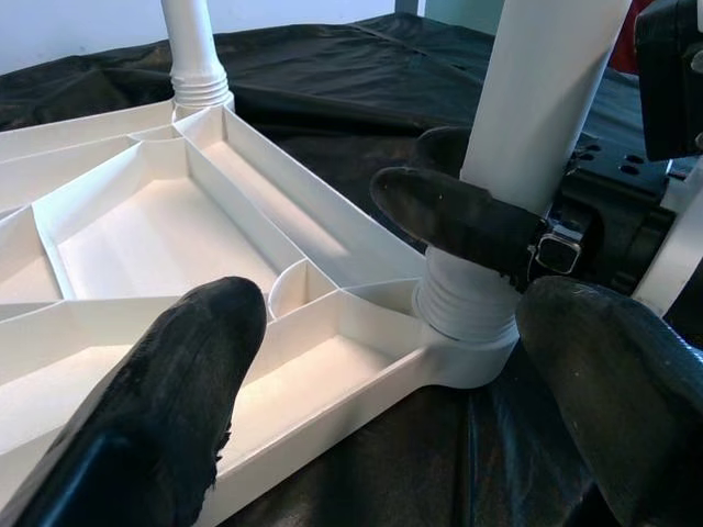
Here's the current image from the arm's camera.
| the corner socket at <467, 318> z distance from camera | 20 centimeters |
| camera-to-point at <389, 306> distance | 23 centimeters |
| est. distance the corner socket at <467, 318> to the point at <431, 287> | 2 centimeters |
| the point at <236, 189> camera range | 30 centimeters |
| depth at the point at <431, 287> | 20 centimeters |
| the point at <464, 278> depth value | 19 centimeters |
| Euclidean distance the point at <523, 435> to the point at <70, 354> | 22 centimeters |
| the point at <70, 354> z distance from camera | 21 centimeters |
